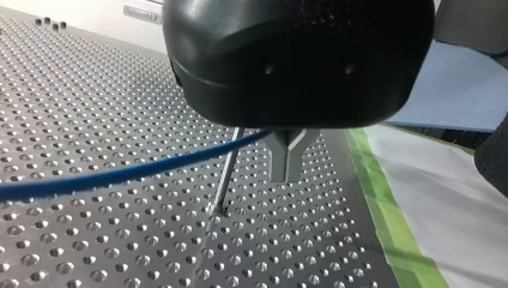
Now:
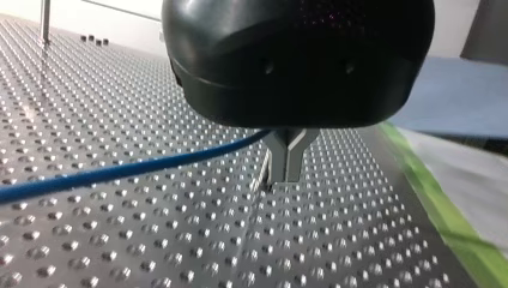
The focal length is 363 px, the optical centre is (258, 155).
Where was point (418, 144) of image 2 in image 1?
[377, 141]
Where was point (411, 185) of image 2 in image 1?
[364, 192]
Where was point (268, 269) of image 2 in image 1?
out of view
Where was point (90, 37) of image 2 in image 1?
[46, 20]
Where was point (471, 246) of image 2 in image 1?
[411, 261]
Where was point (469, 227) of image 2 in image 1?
[412, 238]
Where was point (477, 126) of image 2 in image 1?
[436, 117]
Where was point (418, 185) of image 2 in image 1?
[371, 192]
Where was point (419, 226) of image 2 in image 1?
[366, 241]
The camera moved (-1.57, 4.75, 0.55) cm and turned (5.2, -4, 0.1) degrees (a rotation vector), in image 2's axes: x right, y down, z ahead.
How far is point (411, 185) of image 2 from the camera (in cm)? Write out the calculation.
In image 1: (364, 192)
Lens distortion: small
Corrected for the turn = (364, 192) rotated by (-5.2, 4, -0.1) degrees = (394, 227)
Parallax in y = 227 - 185 = 42 px
Pixels from centre = 227 - 155 = 72 px
Depth = (focal length · move down - pixels from centre · move ahead) / parallax = (363 · 4.75 - 72 · 0.55) / 42 = (1724.25 - 39.6) / 42 = 1684.65 / 42 = 40.1 cm
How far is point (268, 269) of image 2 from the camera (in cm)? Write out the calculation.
In image 1: out of view, so can't triangulate
Estimated depth ≈ 20.3 cm
